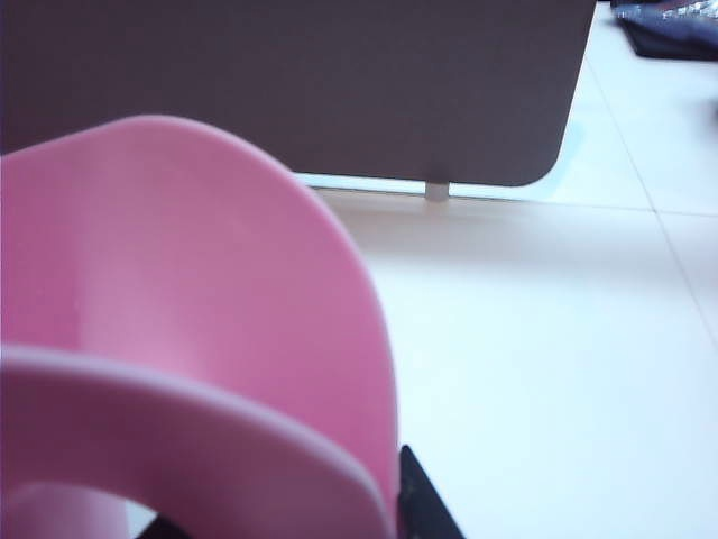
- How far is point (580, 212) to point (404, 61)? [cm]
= 21.6
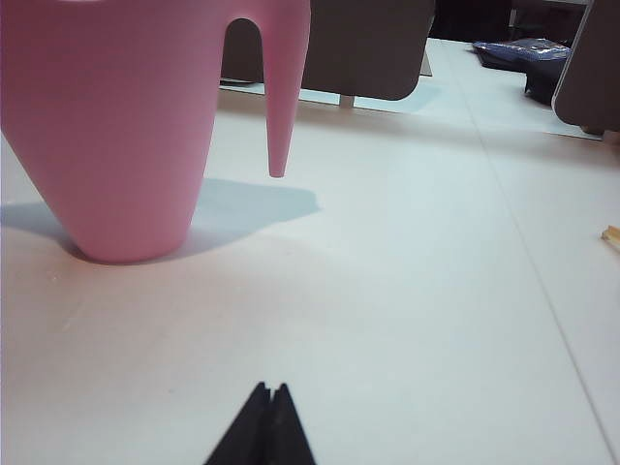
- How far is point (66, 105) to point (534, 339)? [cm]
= 33.3
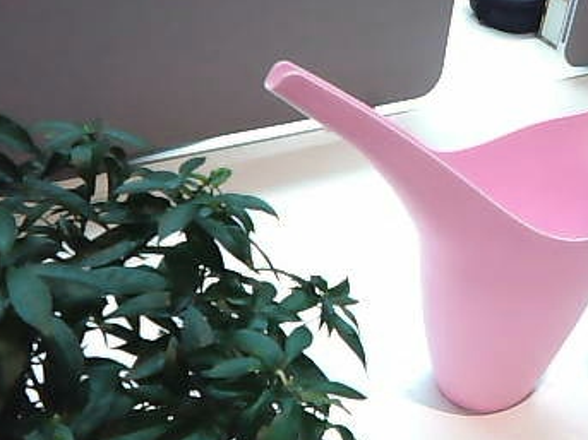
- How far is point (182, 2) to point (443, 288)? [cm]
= 40.7
